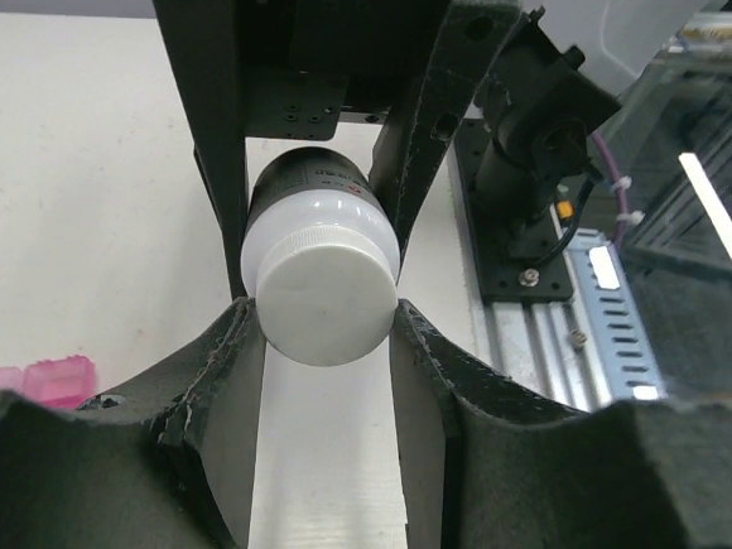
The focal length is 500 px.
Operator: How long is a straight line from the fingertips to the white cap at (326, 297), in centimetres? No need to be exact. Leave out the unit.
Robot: 2
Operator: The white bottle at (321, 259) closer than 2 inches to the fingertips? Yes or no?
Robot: Yes
